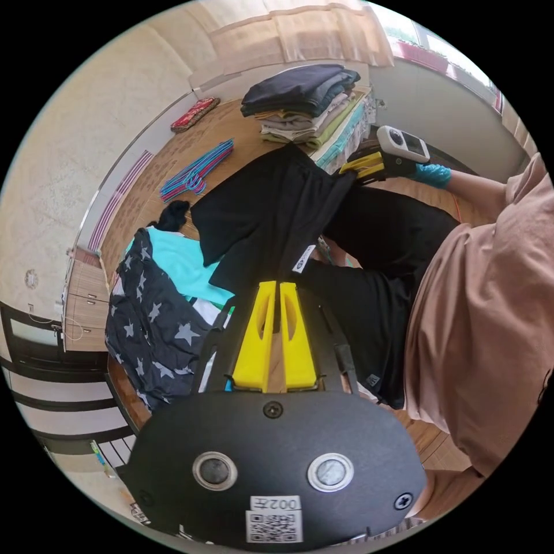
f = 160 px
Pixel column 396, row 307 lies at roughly 11.2 inches from the camera.
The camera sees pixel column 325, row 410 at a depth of 1.8 inches.
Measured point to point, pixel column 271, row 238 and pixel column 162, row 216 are 24.8 inches apart.
